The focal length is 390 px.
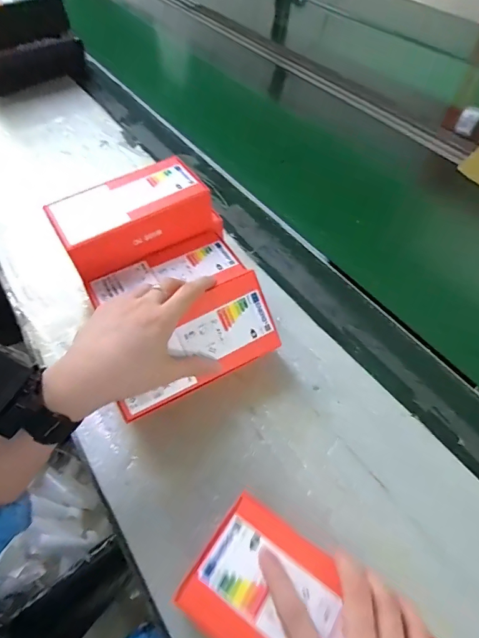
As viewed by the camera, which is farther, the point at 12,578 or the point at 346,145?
the point at 346,145

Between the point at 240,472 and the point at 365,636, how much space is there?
0.544ft

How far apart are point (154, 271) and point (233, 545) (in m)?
0.305

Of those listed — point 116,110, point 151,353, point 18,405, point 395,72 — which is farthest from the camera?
point 395,72

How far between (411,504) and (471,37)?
212.1 cm

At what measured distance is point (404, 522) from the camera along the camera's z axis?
14.33 inches

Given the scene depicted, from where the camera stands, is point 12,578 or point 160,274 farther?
point 12,578

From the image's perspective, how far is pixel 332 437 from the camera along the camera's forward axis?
41.2cm

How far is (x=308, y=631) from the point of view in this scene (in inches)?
9.88

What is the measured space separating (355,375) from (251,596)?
25.1cm

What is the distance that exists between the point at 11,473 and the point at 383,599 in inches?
11.58

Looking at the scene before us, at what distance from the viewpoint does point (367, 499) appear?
0.379 meters

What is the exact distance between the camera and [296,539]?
313 mm

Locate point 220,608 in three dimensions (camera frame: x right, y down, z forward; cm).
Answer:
(-1.3, 20.5, 28.2)

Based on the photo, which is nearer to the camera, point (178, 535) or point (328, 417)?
point (178, 535)

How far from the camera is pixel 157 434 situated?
41.7 centimetres

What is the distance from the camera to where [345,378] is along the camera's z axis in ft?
1.486

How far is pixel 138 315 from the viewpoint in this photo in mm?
347

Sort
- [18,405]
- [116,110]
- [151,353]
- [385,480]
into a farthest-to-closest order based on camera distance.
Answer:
[116,110] > [385,480] > [151,353] > [18,405]

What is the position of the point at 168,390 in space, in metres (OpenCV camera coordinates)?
(-0.070, 0.071, 0.388)

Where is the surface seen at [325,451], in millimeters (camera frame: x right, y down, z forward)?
(88, 136, 404)

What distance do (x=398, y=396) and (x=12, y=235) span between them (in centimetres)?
58.6

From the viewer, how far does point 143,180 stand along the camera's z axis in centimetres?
48.2
